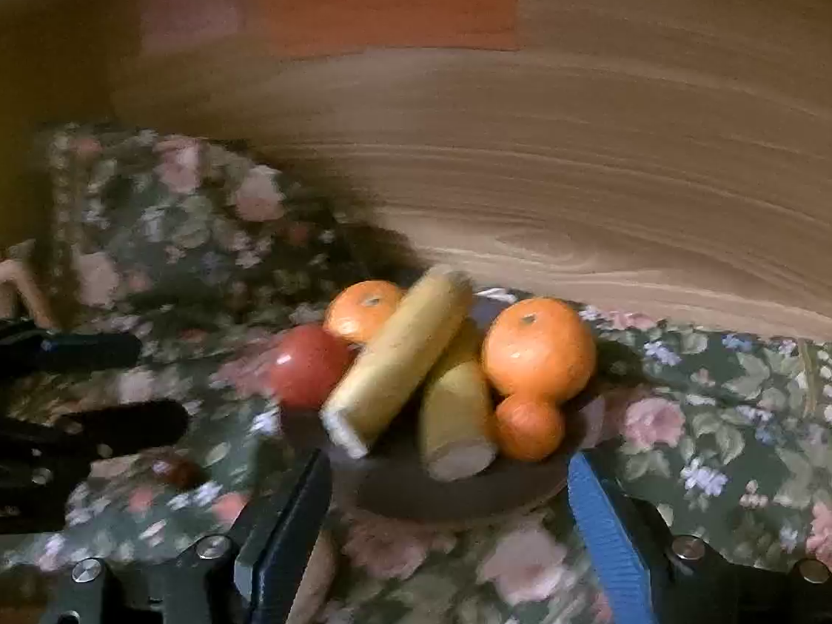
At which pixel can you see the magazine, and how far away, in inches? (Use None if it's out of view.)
None
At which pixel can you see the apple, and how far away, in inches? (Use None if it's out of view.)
306,365, 9.4in
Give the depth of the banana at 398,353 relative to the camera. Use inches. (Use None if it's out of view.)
Around 9.3in.
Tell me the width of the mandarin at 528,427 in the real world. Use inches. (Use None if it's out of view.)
Around 1.5in.
